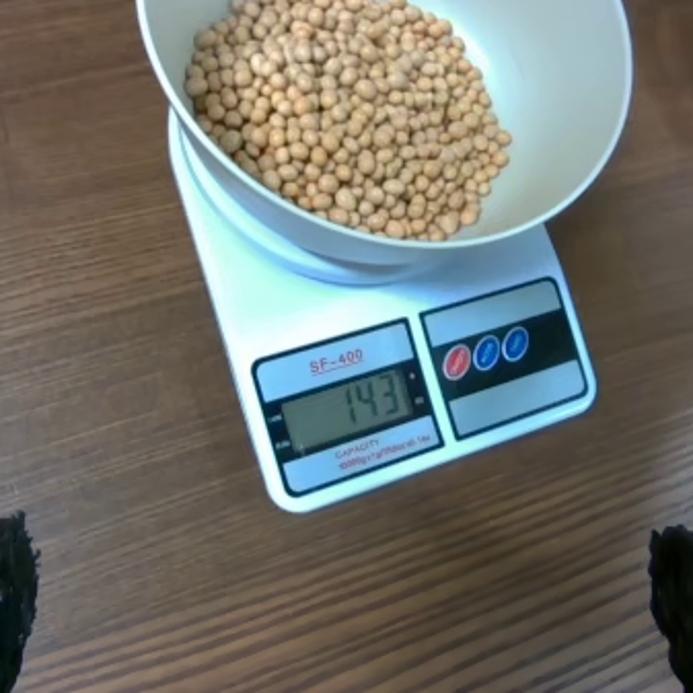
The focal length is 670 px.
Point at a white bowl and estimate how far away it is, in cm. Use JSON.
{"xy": [529, 5], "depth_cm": 26.7}
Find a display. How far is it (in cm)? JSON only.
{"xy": [332, 414], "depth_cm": 26.5}
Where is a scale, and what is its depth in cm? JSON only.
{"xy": [406, 365], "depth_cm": 27.5}
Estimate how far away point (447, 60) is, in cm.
27.8
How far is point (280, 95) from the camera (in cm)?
24.3
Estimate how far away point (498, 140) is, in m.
0.275
